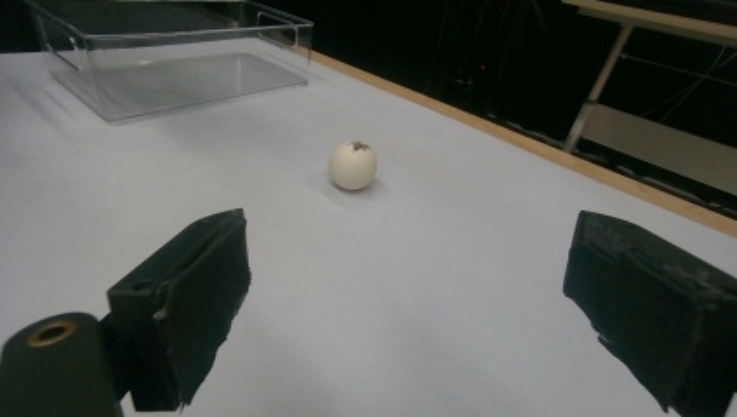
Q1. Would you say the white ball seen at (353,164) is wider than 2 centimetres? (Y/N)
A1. Y.

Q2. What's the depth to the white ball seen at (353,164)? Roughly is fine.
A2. Approximately 12 inches.

